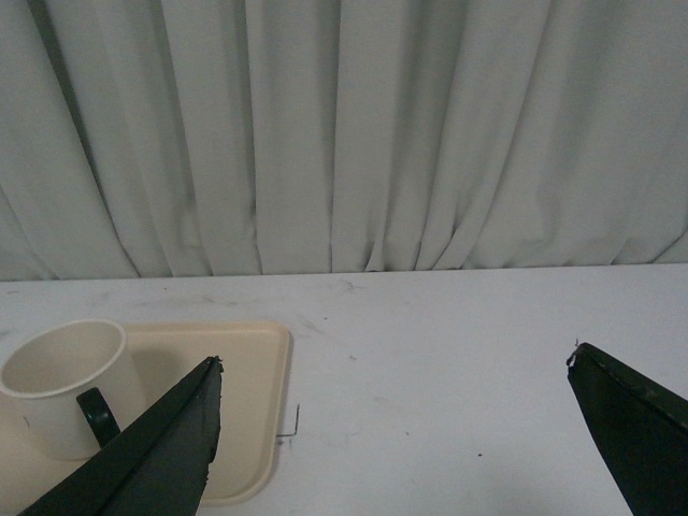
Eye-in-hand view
The forward offset of the handle at (x=91, y=402) from the gripper's fingertips along the gripper's axis is 14.7 centimeters.
The sideways and vertical offset from the gripper's axis to the handle at (x=91, y=402) is 19.9 centimeters to the left and 18.1 centimeters down.
